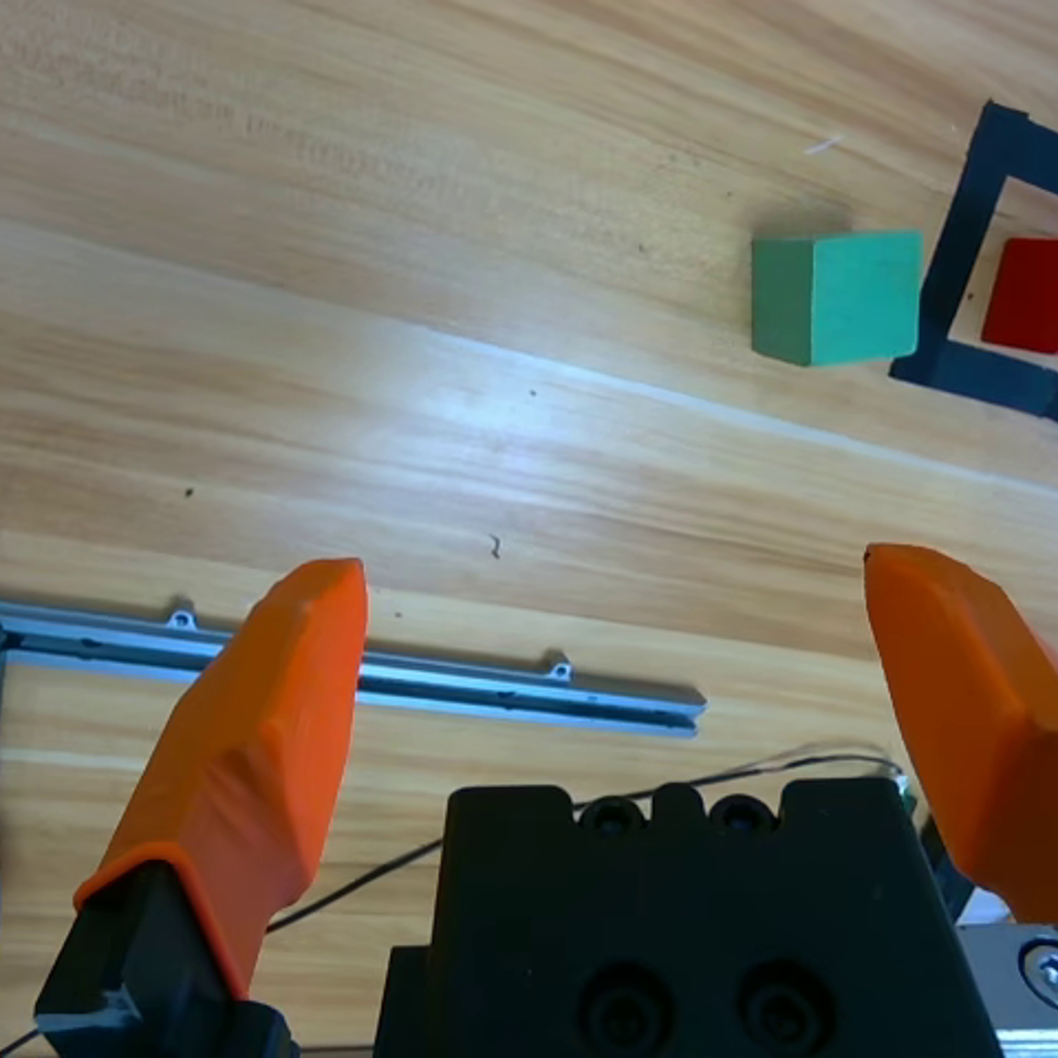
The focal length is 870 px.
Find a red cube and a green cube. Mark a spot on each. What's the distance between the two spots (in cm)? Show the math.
Red cube: at (1052, 296), depth ~ 31.2 cm
Green cube: at (836, 296), depth ~ 27.5 cm
Gap in the image plane ~ 9.1 cm
Depth gap = 31.2 - 27.5 = 3.7 cm
Straight-line distance = sqrt(gap in the image plane**2 + depth gap**2) = sqrt(9.1**2 + 3.7**2) = 9.8 cm
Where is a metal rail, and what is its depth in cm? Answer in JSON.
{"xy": [413, 673], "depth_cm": 31.1}
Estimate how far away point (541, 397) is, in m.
0.30
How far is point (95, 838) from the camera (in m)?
0.31
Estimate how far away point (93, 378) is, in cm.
26.1
